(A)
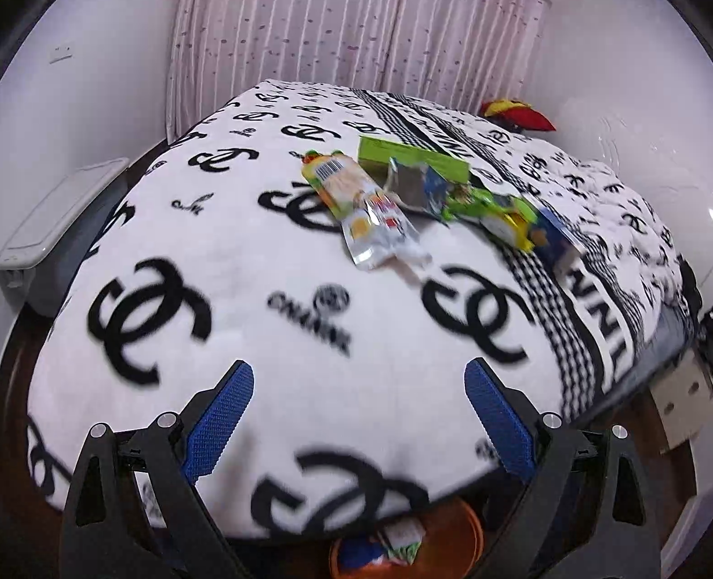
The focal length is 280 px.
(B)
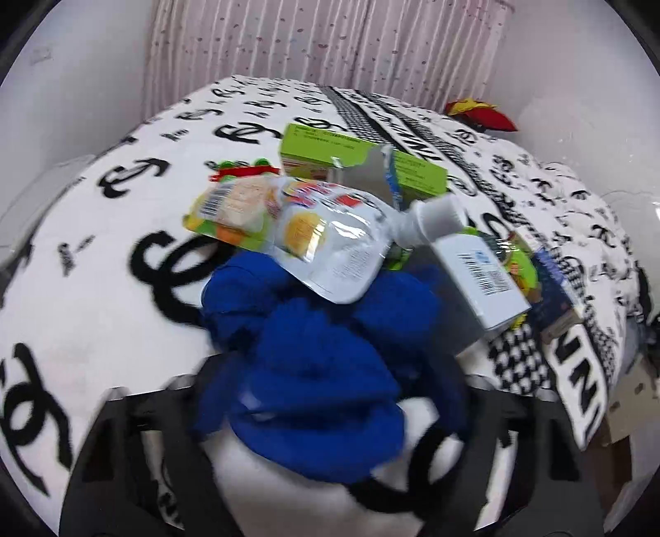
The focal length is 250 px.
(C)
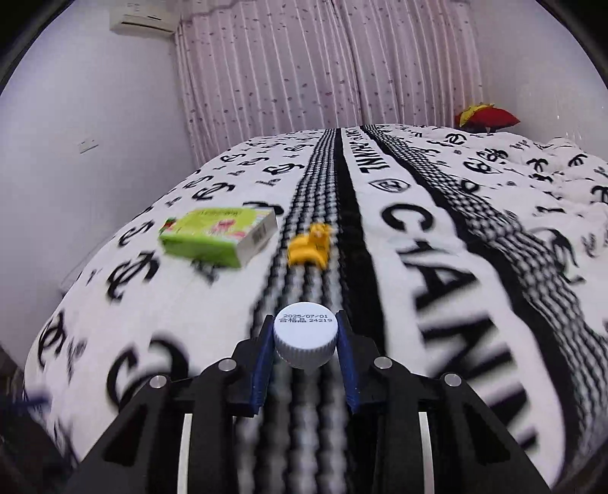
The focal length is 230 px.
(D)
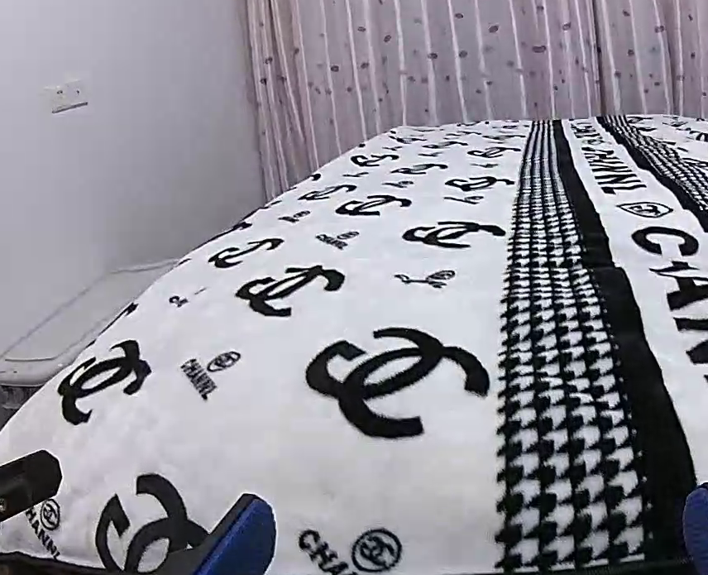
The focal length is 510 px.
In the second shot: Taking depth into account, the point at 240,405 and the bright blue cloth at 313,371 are 3.0 centimetres apart.
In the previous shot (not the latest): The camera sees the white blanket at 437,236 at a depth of 23.8 centimetres.
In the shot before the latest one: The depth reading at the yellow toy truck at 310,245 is 22.2 centimetres.
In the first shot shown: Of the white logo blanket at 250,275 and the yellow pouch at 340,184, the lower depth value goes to the white logo blanket.
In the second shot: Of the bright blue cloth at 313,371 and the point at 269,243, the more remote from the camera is the point at 269,243.
